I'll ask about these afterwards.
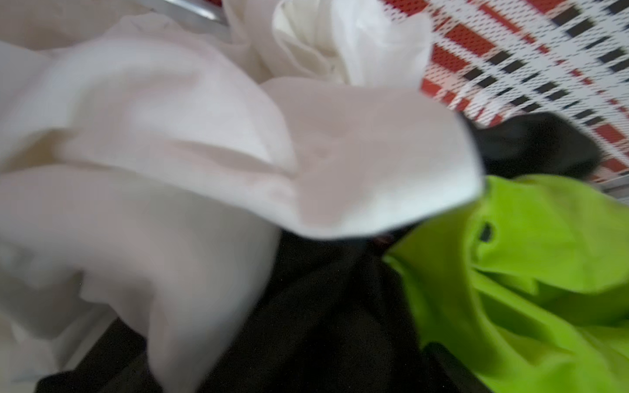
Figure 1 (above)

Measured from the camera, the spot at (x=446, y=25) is 33.5 centimeters away.
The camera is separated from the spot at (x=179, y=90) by 6.2 centimeters.
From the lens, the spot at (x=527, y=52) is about 37.5 centimeters away.
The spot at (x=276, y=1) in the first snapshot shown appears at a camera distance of 16.3 centimeters.
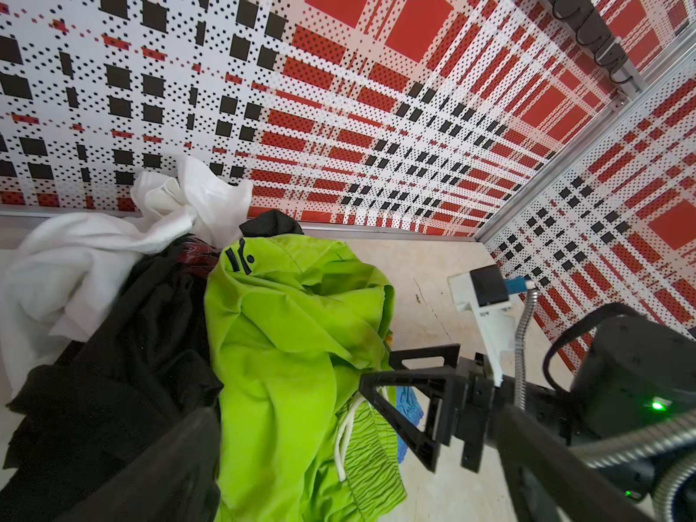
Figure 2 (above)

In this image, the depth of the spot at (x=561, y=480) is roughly 6.5 centimeters.
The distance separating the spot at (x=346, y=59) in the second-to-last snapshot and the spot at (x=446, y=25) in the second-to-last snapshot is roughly 22.9 centimeters.
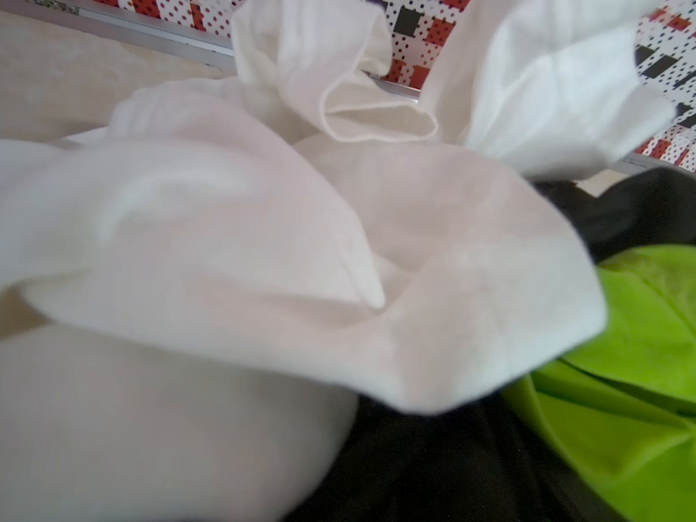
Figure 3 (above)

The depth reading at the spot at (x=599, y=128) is 10.1 centimeters.
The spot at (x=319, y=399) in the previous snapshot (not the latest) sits 25.4 centimeters from the camera.
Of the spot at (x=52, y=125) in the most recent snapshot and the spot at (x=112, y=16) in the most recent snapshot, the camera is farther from the spot at (x=112, y=16) in the most recent snapshot.
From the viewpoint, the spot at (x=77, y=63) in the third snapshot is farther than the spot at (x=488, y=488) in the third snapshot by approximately 16.9 centimeters.
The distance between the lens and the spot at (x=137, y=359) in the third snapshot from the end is 7.0 centimeters.
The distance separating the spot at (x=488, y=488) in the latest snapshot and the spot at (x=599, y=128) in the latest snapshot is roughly 12.0 centimeters.
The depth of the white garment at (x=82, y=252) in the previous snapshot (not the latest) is 26.1 centimeters.
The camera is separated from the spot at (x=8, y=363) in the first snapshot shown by 13.7 centimeters.
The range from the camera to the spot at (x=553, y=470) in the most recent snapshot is 6.2 centimeters.
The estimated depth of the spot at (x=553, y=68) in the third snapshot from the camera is 9.5 centimeters.
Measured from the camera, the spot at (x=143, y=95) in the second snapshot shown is 33.6 centimeters away.
